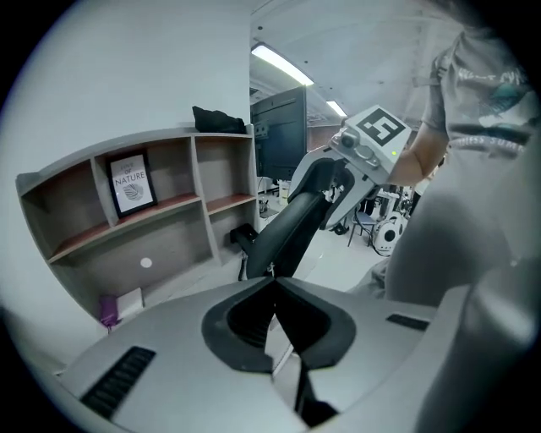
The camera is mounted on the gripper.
What distance separates point <306, 142> from point <338, 162>, in cm? Number only.
78.7
Is point <211, 171> more than 30 centimetres from where the picture was taken?
Yes.
Could you estimate how far point <309, 166> is from the camera, in cm? Number only.
18.2
Point <338, 110> or point <306, 142>, farther from camera?
point <338, 110>
I'm trying to tell which is farther from the camera, point <218, 271> or point <338, 162>.
point <218, 271>
From point <338, 110>, how far is point <309, 166>, in cm? Number only.
390.3
Depth of point <228, 108> from the viewer, in cm? Number only.
47.9
